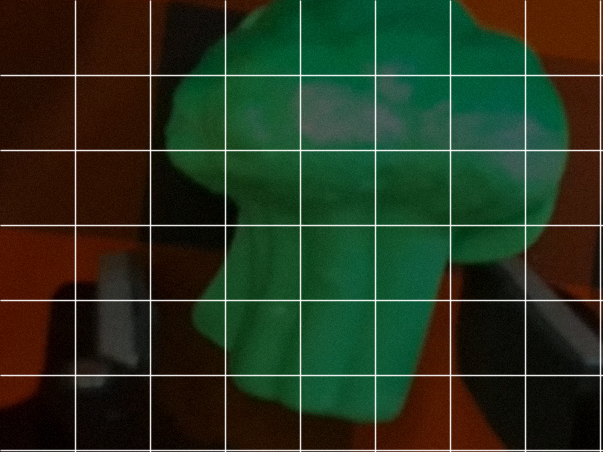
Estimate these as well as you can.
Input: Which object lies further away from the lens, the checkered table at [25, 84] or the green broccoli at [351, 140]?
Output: The checkered table
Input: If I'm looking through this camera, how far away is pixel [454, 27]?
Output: 13.3 cm
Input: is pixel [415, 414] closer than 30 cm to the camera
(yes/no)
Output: Yes
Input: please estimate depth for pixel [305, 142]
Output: 12.4 cm
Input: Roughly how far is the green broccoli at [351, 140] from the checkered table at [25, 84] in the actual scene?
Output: 6.9 cm
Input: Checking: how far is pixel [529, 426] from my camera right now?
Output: 15.9 cm
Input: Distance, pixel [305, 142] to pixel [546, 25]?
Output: 8.8 cm
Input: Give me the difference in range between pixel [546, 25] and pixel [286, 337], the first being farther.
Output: 6.0 cm
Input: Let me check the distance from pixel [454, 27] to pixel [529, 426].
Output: 6.0 cm
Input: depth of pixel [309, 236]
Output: 13.2 cm
